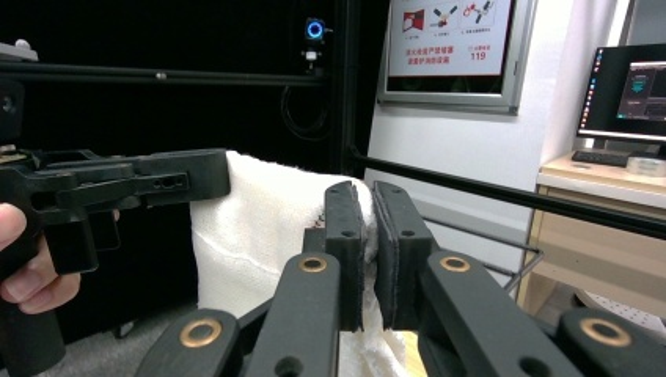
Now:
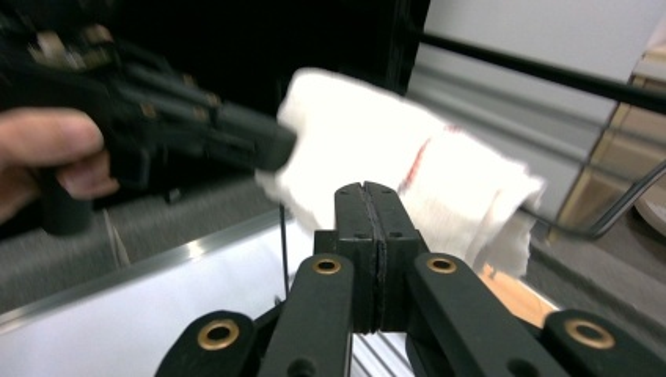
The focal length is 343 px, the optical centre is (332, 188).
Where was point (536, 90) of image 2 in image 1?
[468, 200]
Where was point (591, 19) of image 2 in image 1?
[496, 145]
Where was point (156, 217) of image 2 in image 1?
[102, 356]
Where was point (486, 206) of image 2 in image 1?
hidden
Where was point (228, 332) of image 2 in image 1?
on the gripper
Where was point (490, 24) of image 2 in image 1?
[421, 150]
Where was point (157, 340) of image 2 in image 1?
out of view
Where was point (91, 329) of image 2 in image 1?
out of view
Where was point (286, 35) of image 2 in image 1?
hidden
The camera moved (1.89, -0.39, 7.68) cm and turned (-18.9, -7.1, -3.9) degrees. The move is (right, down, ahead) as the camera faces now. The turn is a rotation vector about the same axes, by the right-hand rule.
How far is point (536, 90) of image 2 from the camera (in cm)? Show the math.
Same point in image 1: (468, 200)
Lens distortion: small
Without the rotation = (468, 200) rotated by (18.9, 7.1, 3.9) degrees = (530, 93)
Shift in x = 530 - 536 = -6 px, too small to triangulate
Estimated depth ≈ 121.5 cm
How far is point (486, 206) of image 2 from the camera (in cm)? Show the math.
Same point in image 1: hidden, so can't triangulate
Estimated depth ≈ 13.9 cm
